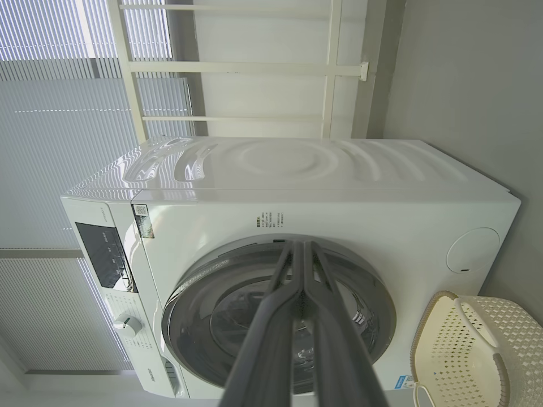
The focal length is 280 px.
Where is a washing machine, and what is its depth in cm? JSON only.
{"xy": [188, 215], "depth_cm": 44.4}
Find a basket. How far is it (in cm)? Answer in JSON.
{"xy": [474, 379], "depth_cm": 58.4}
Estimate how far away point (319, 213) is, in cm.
45.3
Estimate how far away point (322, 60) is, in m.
1.09
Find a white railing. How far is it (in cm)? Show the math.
Location: (328, 69)
Edges: (121, 71), (367, 64)
Size in pixels = sqrt((367 - 121)**2 + (71 - 64)**2) = 246 px
Real size ~ 89.9 cm
Depth = focal length * real size / size in pixels = 280 * 89.9 / 246 = 102.3 cm
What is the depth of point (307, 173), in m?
0.54
